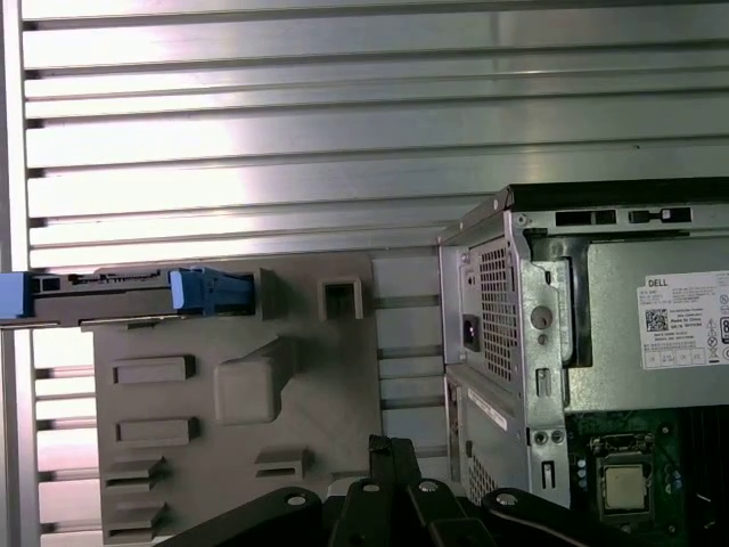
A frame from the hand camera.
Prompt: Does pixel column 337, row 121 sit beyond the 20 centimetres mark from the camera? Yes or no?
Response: yes

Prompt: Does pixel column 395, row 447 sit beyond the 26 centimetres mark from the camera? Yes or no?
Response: no

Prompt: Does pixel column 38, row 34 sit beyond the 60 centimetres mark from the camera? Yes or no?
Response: no

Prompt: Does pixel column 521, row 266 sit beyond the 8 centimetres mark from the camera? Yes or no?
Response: yes

